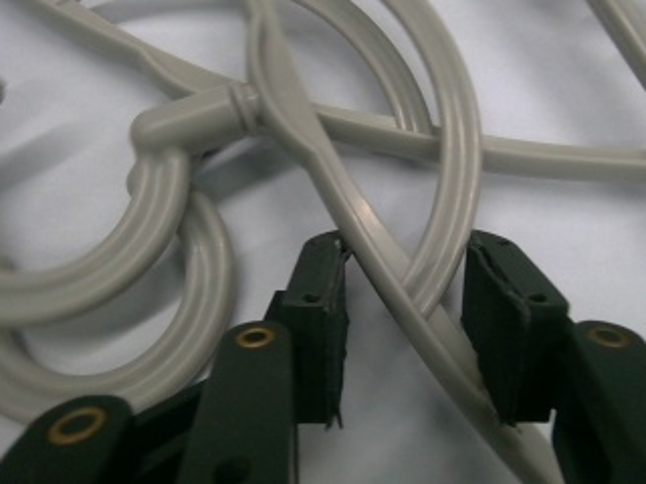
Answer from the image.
The camera's distance to the point at x=366, y=99 comes out to 0.116 m.
distance from the point at x=138, y=424 to the point at x=176, y=331 is roughly 0.027 m
Ranking the point at x=497, y=107 and the point at x=533, y=398 by depth, the farther comes out as the point at x=497, y=107.
